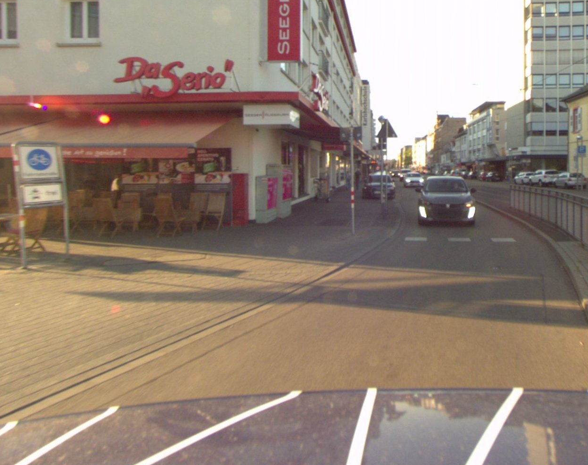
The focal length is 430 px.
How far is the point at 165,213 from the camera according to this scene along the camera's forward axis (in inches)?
425

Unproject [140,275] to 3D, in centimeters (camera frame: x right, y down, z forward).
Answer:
(-250, 66, 808)

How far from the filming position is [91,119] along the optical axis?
13.2 metres

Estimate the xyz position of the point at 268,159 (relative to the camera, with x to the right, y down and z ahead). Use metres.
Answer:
(-0.74, -2.37, 14.10)

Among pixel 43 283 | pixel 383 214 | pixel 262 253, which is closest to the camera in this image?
pixel 43 283

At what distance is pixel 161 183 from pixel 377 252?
22.0ft

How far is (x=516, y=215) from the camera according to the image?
14285mm

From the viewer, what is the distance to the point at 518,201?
14.0m

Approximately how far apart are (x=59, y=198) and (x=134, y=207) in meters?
3.38

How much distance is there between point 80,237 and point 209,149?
385 cm

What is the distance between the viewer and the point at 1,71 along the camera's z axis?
13791 millimetres

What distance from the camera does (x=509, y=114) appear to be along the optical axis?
2359 inches

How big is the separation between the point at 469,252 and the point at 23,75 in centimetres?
1341

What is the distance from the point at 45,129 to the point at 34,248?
3862 millimetres

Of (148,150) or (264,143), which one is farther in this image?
(264,143)

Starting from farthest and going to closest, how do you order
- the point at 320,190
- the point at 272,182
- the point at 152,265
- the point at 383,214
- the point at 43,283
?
the point at 320,190 > the point at 383,214 > the point at 272,182 > the point at 152,265 > the point at 43,283

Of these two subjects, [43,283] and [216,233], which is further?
[216,233]

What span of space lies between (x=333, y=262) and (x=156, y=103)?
6374 mm

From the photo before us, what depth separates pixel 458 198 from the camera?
41.5ft

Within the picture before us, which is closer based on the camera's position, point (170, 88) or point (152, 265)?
point (152, 265)

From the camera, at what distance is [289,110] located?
10932mm

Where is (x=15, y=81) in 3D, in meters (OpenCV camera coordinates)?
(-7.93, -4.47, 13.76)

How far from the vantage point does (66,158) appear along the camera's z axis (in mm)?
9907
